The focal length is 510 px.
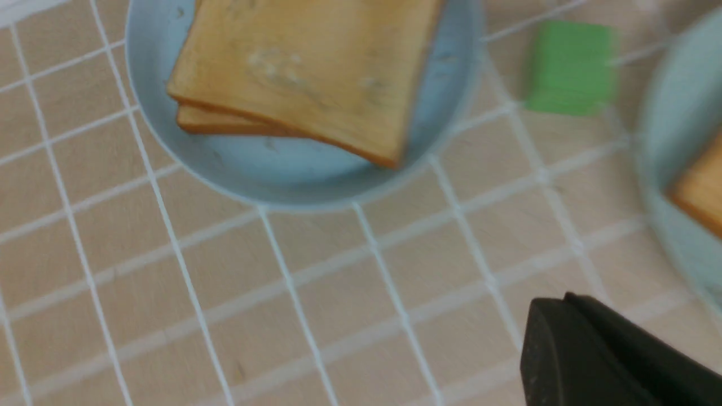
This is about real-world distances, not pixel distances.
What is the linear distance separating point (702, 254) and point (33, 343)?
13.91 inches

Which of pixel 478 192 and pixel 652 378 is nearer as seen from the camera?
pixel 652 378

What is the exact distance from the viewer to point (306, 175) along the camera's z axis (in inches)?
10.96

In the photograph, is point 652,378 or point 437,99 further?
point 437,99

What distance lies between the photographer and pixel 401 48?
258 millimetres

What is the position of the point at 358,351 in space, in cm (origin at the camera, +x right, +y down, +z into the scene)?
(-0.3, 7.3, 26.3)

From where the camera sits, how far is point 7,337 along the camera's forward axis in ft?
0.895

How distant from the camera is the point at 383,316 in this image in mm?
267

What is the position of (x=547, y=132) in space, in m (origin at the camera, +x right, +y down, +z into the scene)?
(0.102, -0.043, 0.285)

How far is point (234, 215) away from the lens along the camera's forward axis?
28.2 centimetres

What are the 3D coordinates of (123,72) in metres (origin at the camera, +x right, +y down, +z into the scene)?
(-0.143, -0.081, 0.303)

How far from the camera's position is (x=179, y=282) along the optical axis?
0.904 ft

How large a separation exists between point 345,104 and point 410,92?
0.108ft

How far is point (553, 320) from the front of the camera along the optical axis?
0.340 ft

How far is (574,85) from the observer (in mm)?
250

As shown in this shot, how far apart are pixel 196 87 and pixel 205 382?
0.151 meters

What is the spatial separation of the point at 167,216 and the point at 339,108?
0.115 metres

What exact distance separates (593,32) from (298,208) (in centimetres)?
17.1

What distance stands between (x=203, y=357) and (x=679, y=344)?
240 millimetres

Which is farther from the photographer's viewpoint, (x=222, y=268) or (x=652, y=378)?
(x=222, y=268)

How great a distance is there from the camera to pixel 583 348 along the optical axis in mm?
95
